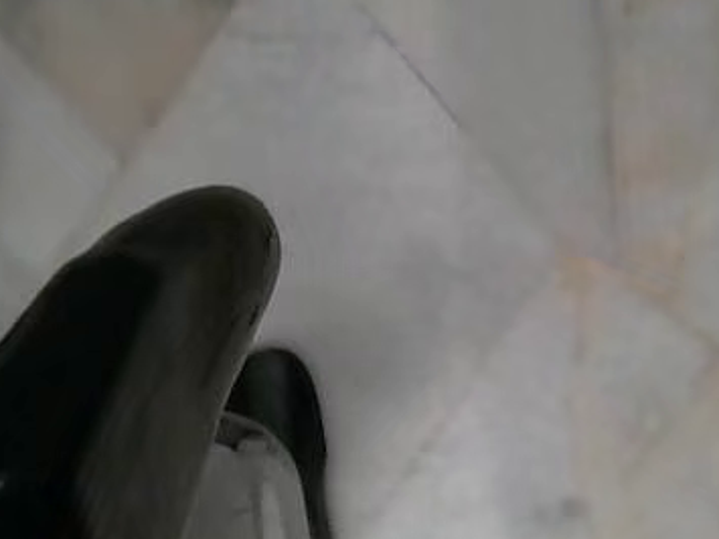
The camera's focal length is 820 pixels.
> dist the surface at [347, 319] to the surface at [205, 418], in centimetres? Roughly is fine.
My estimate is 57 centimetres.
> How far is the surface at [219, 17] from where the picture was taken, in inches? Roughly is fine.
I'd estimate 25 inches.
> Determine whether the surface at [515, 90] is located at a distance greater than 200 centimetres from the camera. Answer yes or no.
No
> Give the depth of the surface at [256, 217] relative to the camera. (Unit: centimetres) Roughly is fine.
Its depth is about 11 centimetres.
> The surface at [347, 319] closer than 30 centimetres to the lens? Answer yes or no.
No
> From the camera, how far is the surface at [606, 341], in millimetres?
I'd estimate 637 millimetres.
